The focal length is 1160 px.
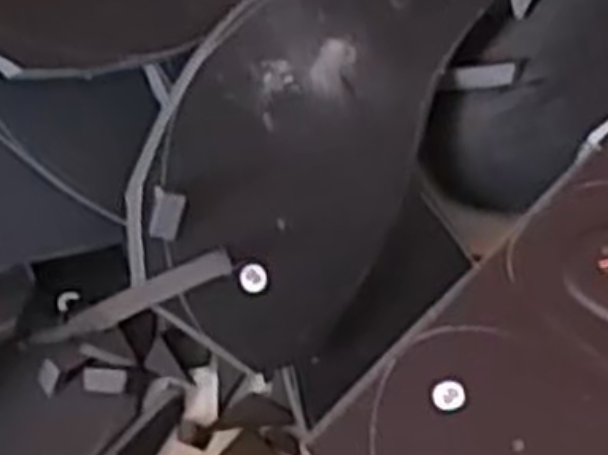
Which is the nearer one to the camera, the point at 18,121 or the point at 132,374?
the point at 18,121

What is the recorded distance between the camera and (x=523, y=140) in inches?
19.04

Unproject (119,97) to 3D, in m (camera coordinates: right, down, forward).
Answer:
(-0.072, -0.051, 0.456)

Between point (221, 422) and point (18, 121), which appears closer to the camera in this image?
point (18, 121)

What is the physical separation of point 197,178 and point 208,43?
5.4cm

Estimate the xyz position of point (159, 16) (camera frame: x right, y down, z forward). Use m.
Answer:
(-0.055, -0.080, 0.442)

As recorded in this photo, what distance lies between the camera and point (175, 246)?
1.382ft

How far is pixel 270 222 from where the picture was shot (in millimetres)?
442

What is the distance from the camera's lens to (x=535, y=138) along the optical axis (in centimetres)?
48.2

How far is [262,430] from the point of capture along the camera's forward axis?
1.614 feet

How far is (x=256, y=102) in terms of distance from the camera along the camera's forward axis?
1.455 feet

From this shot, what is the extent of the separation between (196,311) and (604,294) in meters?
0.146

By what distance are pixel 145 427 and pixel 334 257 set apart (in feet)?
0.384

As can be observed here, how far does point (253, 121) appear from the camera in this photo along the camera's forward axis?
1.450 feet

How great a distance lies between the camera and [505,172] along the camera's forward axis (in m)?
0.486

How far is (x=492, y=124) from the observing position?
48.8 cm

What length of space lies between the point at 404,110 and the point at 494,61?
0.048m

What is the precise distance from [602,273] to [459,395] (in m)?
0.071

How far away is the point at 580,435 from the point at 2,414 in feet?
0.811

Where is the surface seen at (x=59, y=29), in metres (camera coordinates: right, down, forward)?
(-0.089, -0.072, 0.425)
